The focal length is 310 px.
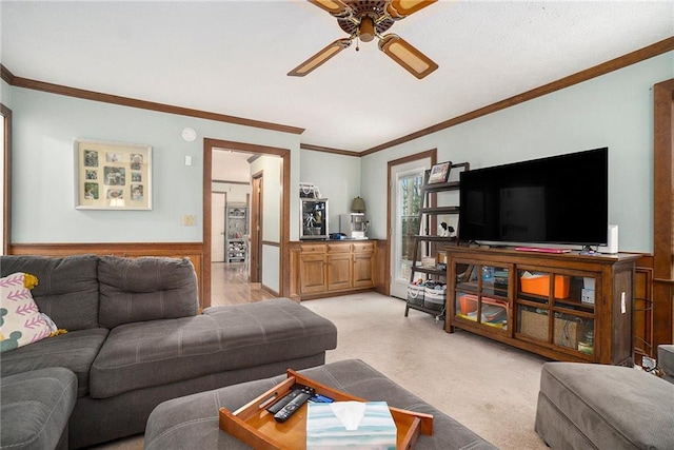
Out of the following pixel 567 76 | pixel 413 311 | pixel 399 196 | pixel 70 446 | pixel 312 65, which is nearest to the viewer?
pixel 70 446

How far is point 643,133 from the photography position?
239cm

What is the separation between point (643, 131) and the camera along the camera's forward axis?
2.39 m

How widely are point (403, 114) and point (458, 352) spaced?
8.93ft

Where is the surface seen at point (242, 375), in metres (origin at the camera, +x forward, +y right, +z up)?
(1.87, -0.57, -0.92)

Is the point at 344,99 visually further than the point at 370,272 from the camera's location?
No

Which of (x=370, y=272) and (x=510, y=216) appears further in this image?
(x=370, y=272)

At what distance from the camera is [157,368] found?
1614mm

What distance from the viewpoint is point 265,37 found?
7.39 feet

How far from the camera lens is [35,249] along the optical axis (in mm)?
3070

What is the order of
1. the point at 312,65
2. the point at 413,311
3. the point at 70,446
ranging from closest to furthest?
the point at 70,446 < the point at 312,65 < the point at 413,311

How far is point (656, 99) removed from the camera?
7.53 ft

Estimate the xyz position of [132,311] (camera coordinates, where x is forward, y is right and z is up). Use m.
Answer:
(2.04, -1.36, -0.57)

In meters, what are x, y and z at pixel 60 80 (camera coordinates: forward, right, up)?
(3.00, -2.69, 1.41)

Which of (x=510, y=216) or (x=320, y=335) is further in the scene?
(x=510, y=216)

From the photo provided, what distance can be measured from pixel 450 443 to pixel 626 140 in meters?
2.84

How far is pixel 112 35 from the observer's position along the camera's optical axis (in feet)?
7.33

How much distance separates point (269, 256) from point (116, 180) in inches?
95.3

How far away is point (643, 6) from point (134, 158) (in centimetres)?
448

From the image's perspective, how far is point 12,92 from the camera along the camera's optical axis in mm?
2982

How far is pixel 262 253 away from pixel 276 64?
359 cm

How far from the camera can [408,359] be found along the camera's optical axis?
8.70ft

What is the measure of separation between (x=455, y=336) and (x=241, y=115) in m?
3.60
